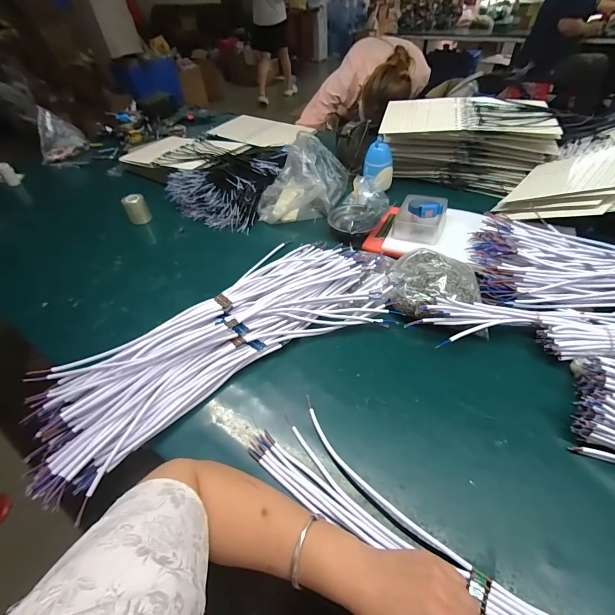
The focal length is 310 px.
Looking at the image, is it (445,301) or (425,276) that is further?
(425,276)

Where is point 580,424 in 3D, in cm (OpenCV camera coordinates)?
(36.8, 15.7, 41.5)

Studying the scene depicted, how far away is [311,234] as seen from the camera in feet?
2.792

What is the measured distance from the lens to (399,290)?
58.1 centimetres

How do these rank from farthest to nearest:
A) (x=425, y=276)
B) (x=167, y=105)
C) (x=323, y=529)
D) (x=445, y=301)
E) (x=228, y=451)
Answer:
(x=167, y=105) → (x=425, y=276) → (x=445, y=301) → (x=228, y=451) → (x=323, y=529)

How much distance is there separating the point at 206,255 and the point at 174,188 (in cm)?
29.8

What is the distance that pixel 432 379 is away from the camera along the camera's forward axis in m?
0.503

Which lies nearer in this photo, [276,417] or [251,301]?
[276,417]

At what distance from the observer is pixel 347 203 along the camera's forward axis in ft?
2.808

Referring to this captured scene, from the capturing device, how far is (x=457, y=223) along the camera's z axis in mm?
739

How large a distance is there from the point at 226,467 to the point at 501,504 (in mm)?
336

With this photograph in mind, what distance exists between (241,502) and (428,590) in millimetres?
192

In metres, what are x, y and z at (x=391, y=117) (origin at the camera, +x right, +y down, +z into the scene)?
(0.248, -0.557, 0.933)

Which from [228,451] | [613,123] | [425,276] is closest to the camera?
[228,451]

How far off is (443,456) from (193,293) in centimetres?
56.6

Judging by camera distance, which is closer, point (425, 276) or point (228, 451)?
point (228, 451)

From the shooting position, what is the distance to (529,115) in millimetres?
806

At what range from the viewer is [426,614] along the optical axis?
0.854ft

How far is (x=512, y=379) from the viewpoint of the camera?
49.5cm

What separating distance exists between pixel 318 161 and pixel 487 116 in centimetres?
44.7

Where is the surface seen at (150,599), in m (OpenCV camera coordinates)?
(-0.086, 0.160, 0.169)

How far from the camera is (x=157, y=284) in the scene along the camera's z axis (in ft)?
2.369

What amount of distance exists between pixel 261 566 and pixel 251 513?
0.047m
